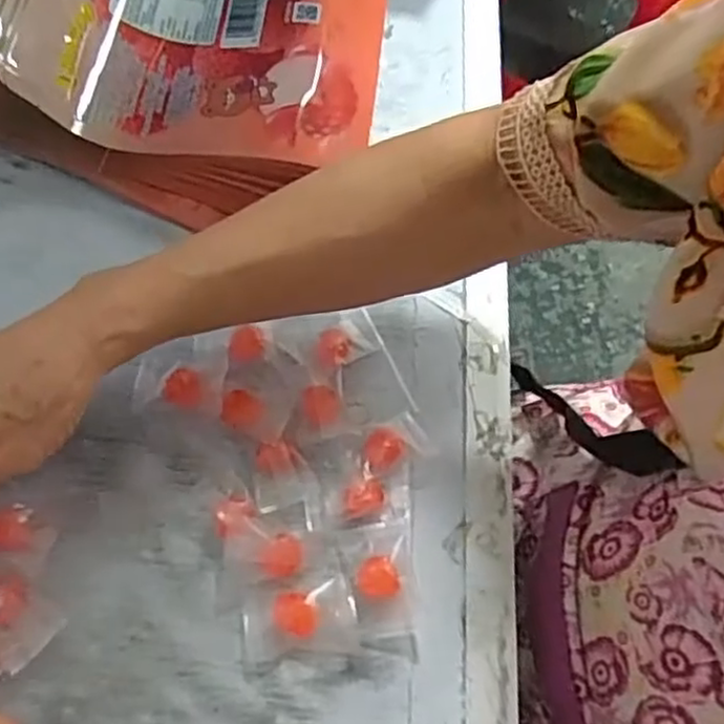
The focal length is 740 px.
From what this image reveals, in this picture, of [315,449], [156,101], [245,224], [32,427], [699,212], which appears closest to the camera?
[699,212]

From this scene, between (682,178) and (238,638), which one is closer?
(682,178)

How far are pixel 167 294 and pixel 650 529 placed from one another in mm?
248

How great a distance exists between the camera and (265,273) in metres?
0.335

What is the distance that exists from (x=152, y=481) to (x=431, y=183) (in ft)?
0.674

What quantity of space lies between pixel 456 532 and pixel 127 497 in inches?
6.75

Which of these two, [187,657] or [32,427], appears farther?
[187,657]

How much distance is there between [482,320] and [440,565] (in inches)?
5.59

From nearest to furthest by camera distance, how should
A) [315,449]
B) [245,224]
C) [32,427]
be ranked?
[32,427] → [245,224] → [315,449]

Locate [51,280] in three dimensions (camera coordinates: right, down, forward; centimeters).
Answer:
(-18.6, -4.8, 42.4)

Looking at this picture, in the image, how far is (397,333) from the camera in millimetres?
432

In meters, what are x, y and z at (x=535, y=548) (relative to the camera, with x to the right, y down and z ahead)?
(0.094, 0.104, 0.431)

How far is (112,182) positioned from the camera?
17.03 inches

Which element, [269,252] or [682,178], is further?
[269,252]

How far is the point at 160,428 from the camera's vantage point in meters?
0.394

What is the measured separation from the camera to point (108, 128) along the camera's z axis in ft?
1.364

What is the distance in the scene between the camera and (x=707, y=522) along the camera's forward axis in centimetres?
29.5

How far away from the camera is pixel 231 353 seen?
0.406 m

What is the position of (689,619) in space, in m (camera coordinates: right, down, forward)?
(0.134, 0.107, 0.330)

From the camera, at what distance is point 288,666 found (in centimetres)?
35.5

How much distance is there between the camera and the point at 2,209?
16.51 inches

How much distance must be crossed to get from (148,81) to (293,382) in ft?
0.675

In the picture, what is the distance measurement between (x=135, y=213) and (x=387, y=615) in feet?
0.884
